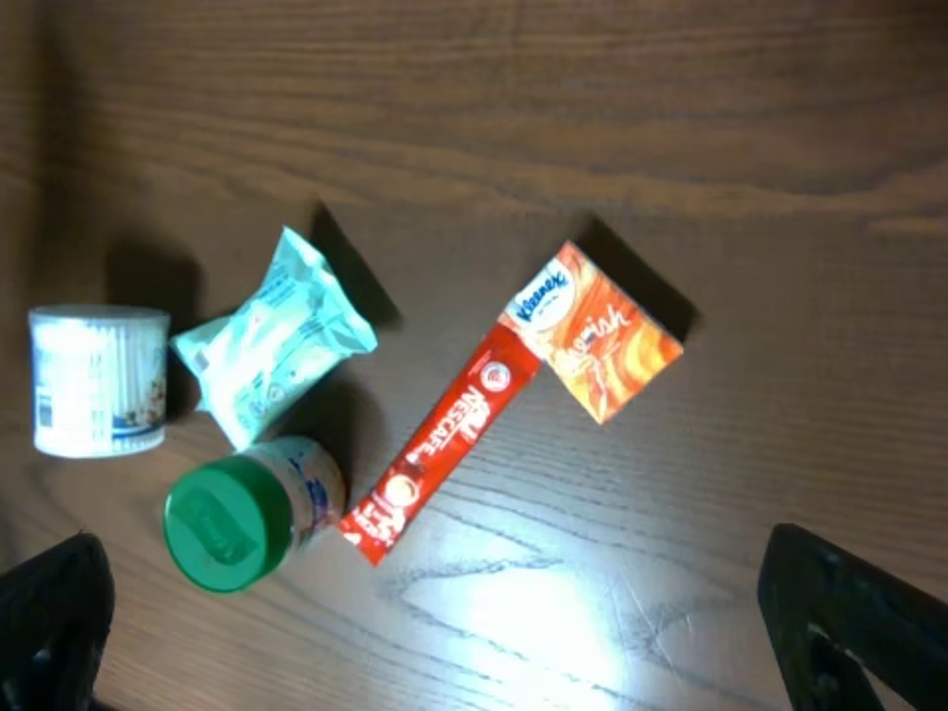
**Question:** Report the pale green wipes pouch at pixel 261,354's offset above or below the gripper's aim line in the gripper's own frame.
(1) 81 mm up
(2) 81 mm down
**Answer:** 2

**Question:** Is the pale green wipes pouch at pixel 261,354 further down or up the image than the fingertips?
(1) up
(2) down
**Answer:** 1

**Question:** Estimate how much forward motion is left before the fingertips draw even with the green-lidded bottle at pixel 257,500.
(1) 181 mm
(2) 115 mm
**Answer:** 1

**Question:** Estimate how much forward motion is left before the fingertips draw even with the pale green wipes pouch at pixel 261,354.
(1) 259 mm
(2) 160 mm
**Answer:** 1

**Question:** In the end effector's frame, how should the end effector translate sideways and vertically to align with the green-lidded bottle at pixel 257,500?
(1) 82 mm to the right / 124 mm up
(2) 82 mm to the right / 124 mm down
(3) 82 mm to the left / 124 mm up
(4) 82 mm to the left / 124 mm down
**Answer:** 4

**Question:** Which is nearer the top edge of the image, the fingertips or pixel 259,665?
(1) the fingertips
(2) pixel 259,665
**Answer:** 1

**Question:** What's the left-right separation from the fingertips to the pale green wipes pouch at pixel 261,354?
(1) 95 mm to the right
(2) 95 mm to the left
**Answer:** 2

